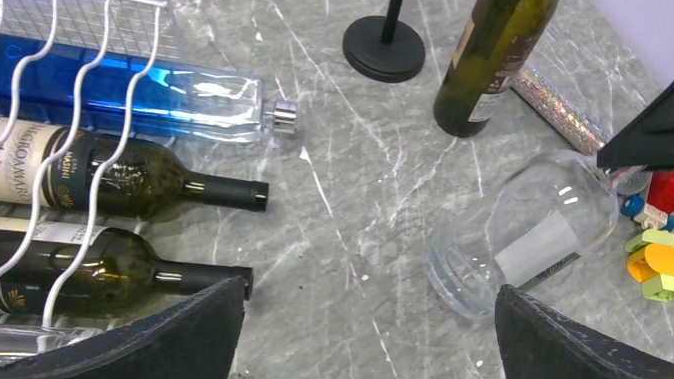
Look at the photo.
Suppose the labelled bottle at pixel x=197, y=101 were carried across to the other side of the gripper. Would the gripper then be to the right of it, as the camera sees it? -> no
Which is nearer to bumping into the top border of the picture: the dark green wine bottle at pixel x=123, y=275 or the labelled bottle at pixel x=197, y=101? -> the labelled bottle
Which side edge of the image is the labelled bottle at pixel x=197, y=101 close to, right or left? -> left
